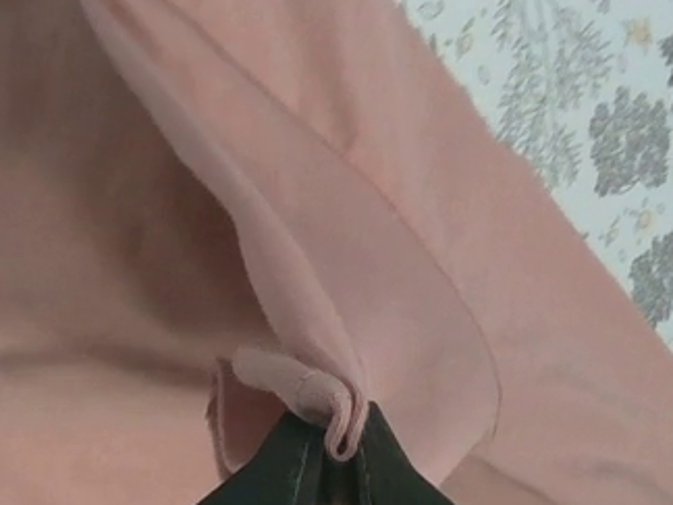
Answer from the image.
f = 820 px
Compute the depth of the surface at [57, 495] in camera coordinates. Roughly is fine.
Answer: Estimated at 27 centimeters.
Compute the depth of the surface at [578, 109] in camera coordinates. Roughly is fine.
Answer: Estimated at 37 centimeters.
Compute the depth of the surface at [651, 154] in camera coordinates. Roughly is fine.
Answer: Estimated at 42 centimeters.
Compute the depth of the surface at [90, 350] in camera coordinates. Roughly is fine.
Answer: Estimated at 26 centimeters.
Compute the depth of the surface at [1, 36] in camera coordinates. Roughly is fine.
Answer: Estimated at 23 centimeters.
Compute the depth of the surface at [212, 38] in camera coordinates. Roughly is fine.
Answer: Estimated at 24 centimeters.
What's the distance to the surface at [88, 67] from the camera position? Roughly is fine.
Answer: 24 centimeters.
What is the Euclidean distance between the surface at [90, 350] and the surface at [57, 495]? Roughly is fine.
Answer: Around 5 centimeters, point to point.
